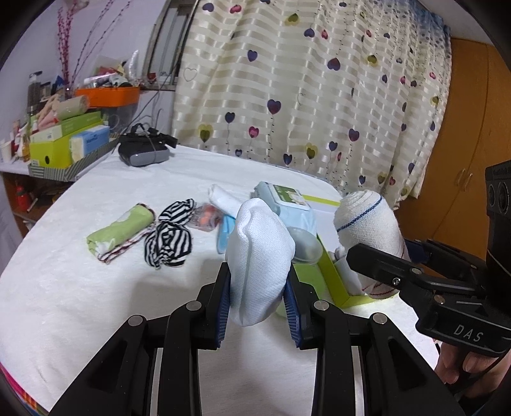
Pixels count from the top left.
<question>What distance is the pale bundled sock at (259, 253) from the camera at?
1) 2.8cm
2) 1.5cm
3) 9.6cm
4) 5.2cm</question>
<answer>3) 9.6cm</answer>
<question>What distance is the striped cloth at (169, 243) from the camera at?
1) 35.5cm
2) 12.0cm
3) 17.2cm
4) 24.7cm</question>
<answer>4) 24.7cm</answer>
<question>What distance is the green towel at (112, 240) from the camera at?
1) 42.9cm
2) 20.3cm</question>
<answer>2) 20.3cm</answer>
<question>Measure the straight-line distance from the green towel at (112, 240) to the striped cloth at (169, 243).
1) 8.0cm
2) 4.2cm</question>
<answer>1) 8.0cm</answer>
<question>Would the pale bundled sock at (259, 253) make it through a 6.4cm-wide passage?
1) Yes
2) No</question>
<answer>1) Yes</answer>
